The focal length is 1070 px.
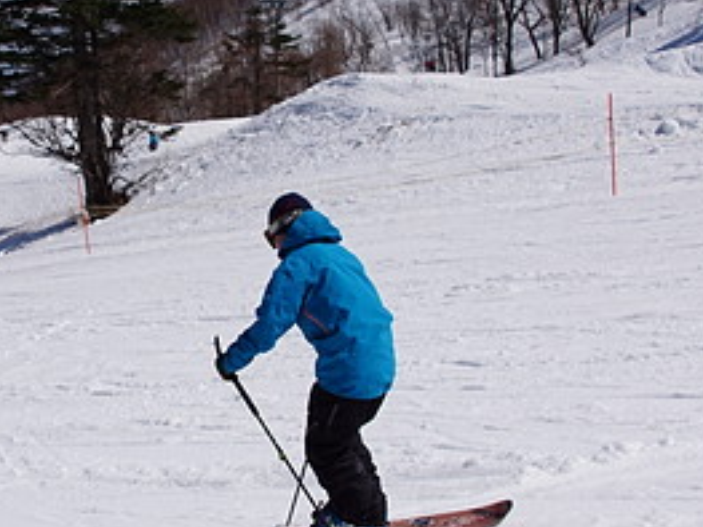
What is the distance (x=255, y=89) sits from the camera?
2256 inches

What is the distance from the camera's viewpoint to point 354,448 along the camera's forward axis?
19.5ft

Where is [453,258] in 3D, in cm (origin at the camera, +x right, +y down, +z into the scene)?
(139, -9, 1559)

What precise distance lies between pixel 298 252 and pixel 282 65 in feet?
174

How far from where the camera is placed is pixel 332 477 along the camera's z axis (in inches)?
235

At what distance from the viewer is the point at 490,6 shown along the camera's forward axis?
7108 cm

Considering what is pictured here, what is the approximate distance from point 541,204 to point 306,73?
4323cm

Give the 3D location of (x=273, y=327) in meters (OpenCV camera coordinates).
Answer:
(-0.41, 0.32, 5.43)

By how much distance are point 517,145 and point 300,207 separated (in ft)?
64.5

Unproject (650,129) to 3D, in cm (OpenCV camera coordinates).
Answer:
(604, -277, 2295)

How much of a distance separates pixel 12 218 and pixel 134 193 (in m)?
5.27

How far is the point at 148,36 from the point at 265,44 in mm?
30498

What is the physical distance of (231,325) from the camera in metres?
13.5

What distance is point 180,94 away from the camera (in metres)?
29.0

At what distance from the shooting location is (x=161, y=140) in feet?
126

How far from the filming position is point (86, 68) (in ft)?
89.9

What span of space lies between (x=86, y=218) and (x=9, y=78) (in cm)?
407

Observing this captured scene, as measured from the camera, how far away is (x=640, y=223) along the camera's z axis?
1576 cm
